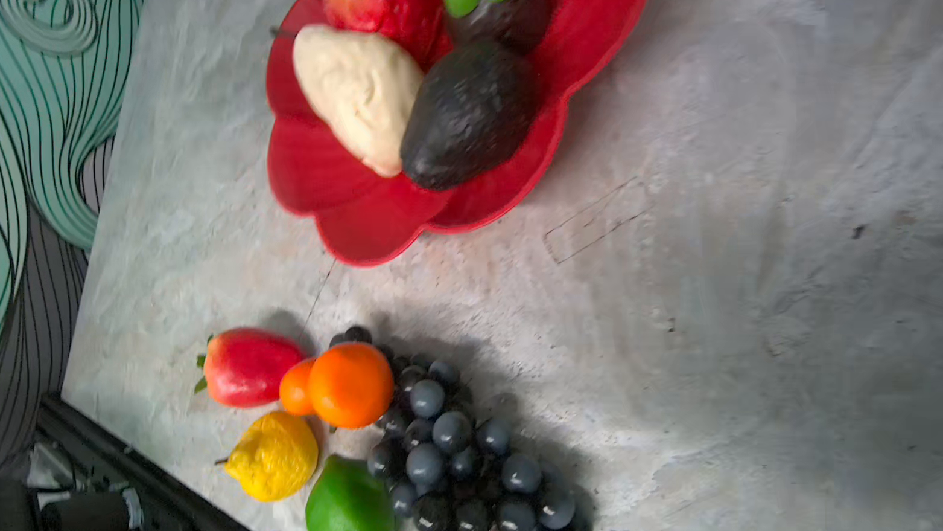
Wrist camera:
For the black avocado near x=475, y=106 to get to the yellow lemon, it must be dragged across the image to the left.
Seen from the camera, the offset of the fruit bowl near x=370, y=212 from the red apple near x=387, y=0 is 1.4 cm left, 10.8 cm down and 2.8 cm forward.
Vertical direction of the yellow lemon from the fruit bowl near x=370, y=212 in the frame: down
